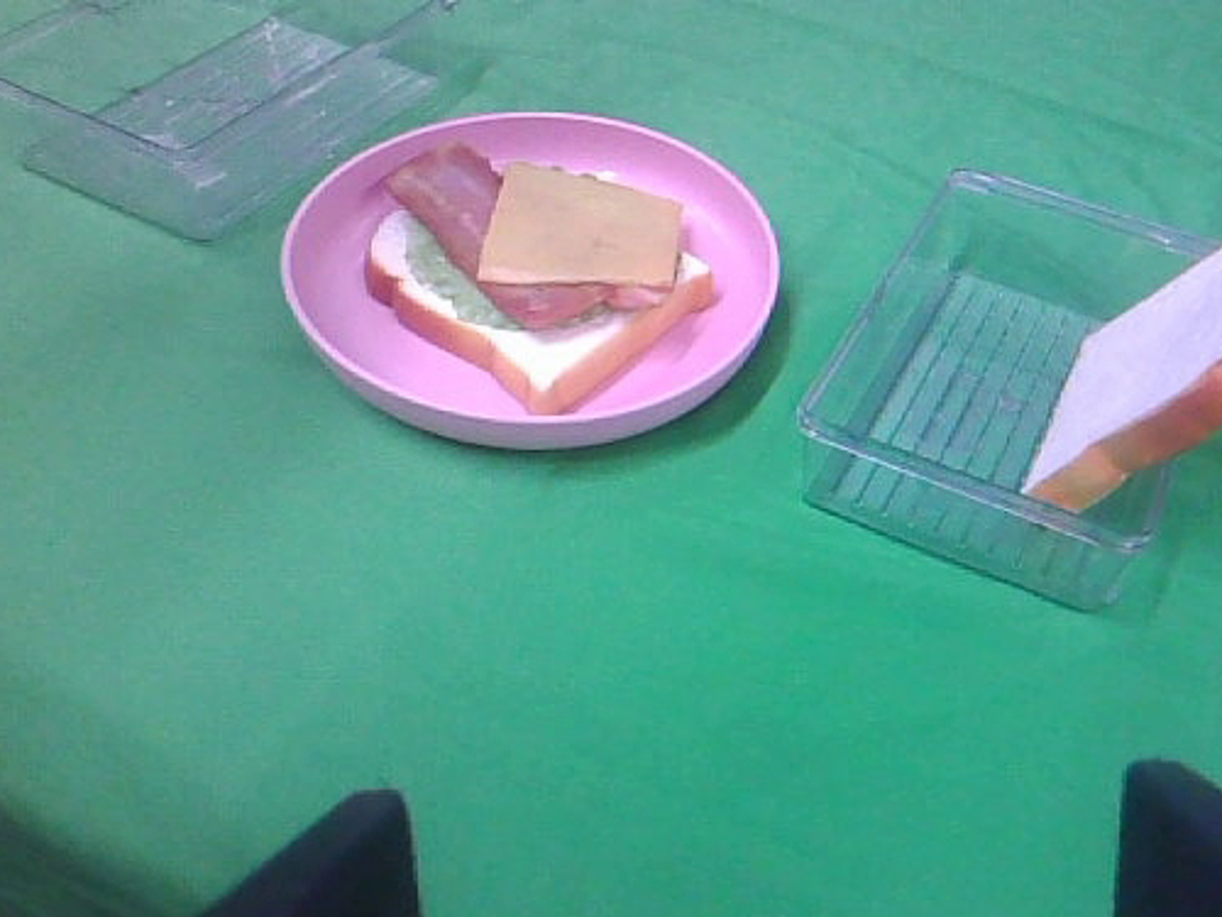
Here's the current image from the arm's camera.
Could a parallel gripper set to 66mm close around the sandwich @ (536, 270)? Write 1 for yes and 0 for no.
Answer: 0
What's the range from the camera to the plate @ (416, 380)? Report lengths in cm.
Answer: 49.4cm
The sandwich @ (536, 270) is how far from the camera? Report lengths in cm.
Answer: 50.0cm
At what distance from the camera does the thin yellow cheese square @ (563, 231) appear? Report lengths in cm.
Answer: 52.0cm
